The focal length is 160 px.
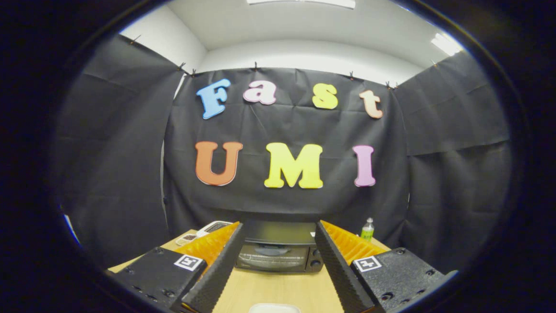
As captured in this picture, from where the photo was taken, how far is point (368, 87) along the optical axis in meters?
1.135

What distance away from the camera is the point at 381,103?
1075mm

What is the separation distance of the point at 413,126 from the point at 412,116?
0.329 ft

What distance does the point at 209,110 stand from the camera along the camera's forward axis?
1.030m

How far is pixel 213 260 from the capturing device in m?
0.070

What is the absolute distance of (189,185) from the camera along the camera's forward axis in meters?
0.845

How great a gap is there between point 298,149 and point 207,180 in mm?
602

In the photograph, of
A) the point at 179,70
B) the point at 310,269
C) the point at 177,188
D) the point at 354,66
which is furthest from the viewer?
the point at 354,66

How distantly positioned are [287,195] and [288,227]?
1.020 feet

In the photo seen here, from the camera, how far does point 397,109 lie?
103.8 centimetres

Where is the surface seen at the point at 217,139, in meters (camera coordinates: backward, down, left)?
(-0.969, -0.128, 0.391)

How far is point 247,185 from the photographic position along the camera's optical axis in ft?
2.867

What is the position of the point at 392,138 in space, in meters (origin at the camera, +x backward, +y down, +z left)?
(-0.969, -0.173, -0.872)

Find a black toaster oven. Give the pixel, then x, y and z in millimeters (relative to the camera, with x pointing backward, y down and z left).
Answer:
(277, 251), at (-396, 328, 3)

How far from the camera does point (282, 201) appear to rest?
33.45 inches

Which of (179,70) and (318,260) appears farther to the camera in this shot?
(179,70)

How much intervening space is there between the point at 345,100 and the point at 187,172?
4.206 feet

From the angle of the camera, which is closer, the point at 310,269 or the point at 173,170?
the point at 310,269

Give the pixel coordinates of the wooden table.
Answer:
(279,290)

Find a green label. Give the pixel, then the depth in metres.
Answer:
(367, 229), 0.550 metres
